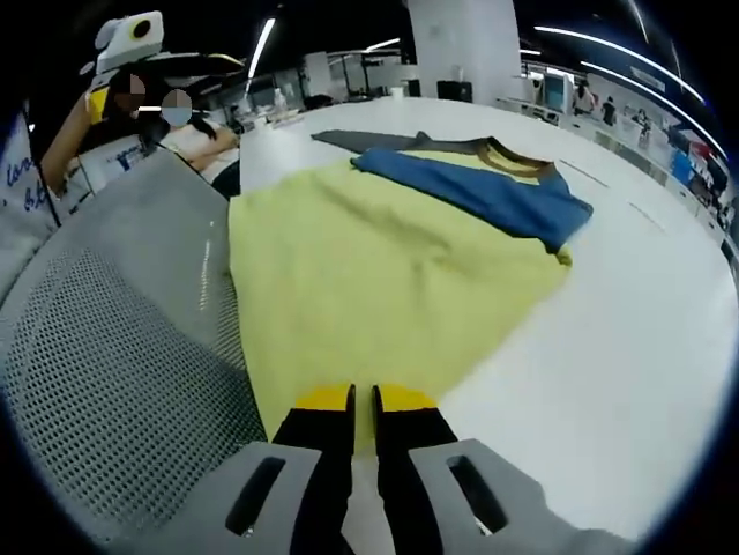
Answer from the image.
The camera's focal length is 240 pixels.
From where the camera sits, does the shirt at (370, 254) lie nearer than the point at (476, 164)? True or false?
True.

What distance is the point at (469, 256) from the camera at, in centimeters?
Close to 17 cm.

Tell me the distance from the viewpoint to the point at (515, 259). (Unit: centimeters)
Estimated at 16 cm.

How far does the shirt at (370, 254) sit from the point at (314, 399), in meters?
Approximately 0.13 m.

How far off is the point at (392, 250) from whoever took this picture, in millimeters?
That's 194 mm.

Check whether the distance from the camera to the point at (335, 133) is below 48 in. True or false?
True.

